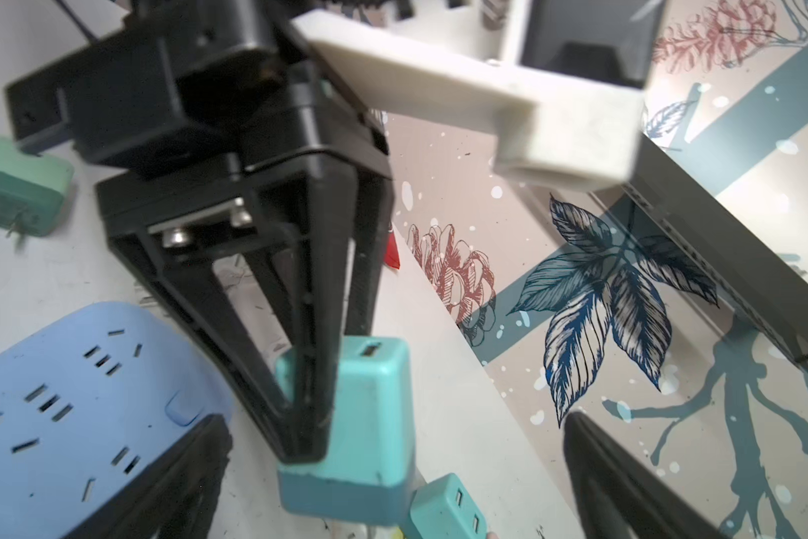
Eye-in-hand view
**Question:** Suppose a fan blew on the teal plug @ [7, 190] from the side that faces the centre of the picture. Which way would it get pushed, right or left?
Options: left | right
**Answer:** left

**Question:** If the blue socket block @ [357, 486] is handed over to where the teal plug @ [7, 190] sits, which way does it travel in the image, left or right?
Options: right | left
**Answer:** left

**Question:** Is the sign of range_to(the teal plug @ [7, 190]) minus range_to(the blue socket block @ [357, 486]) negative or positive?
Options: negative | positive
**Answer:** positive

